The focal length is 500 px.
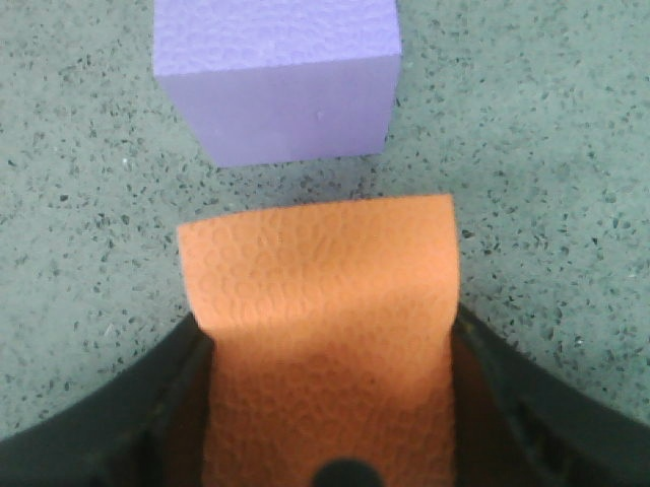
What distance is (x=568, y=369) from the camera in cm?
15.4

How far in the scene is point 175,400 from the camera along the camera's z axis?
81 mm

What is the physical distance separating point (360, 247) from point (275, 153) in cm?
7.5

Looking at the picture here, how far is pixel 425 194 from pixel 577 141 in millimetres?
56

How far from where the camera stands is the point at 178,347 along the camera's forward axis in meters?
0.094

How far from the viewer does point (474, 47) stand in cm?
18.7

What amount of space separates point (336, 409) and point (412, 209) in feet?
0.143

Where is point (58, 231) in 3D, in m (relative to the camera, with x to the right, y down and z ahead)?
(-0.093, 0.004, 0.174)

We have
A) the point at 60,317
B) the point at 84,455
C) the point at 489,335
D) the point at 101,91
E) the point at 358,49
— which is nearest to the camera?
the point at 84,455

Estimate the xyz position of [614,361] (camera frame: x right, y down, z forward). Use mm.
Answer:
(89, 43, 154)

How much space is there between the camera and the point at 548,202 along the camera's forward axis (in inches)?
6.65

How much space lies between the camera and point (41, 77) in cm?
19.2

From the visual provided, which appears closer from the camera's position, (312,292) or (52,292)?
(312,292)

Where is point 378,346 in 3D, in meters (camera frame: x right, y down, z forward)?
(0.011, 0.025, 0.100)

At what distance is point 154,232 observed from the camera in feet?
0.566

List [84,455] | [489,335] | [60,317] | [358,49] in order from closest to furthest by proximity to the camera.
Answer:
[84,455]
[489,335]
[358,49]
[60,317]

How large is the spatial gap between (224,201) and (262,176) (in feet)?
0.052

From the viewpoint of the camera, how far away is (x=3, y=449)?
64mm

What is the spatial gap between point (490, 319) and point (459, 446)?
0.223 feet

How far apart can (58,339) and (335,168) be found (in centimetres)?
10.8

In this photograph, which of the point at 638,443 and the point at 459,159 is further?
the point at 459,159

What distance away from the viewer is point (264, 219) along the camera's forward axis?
0.106 metres

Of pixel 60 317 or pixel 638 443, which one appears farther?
pixel 60 317
